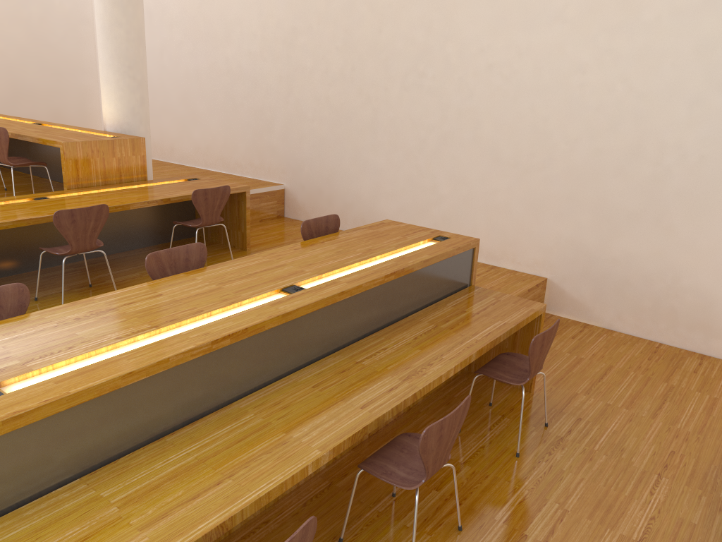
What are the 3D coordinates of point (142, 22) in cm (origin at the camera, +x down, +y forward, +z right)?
(-230, 579, -203)

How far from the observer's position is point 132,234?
562 centimetres

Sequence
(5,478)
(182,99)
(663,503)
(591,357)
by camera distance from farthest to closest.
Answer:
(182,99), (591,357), (663,503), (5,478)

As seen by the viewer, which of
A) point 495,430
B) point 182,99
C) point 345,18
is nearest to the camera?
point 495,430

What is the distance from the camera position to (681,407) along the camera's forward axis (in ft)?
13.0

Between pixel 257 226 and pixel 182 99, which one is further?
pixel 182 99

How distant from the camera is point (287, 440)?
2353 millimetres

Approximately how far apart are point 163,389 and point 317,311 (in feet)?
2.84

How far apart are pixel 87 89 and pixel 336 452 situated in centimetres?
813

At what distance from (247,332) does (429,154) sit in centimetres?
374

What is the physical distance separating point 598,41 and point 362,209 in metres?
2.74

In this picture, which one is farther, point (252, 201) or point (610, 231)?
point (252, 201)

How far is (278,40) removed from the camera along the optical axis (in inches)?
264

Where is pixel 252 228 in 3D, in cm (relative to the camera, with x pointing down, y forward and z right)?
(-45, 662, -115)

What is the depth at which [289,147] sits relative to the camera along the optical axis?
6938mm

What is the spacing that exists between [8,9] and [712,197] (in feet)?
26.6

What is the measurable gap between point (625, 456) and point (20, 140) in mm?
6729

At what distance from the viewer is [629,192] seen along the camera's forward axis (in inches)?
192

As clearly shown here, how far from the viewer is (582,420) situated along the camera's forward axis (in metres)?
3.77

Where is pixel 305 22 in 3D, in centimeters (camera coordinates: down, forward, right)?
(-255, 643, -57)

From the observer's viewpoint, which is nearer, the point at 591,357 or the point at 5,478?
the point at 5,478

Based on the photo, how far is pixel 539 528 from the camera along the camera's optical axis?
9.32 ft

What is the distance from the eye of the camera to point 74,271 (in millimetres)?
5014
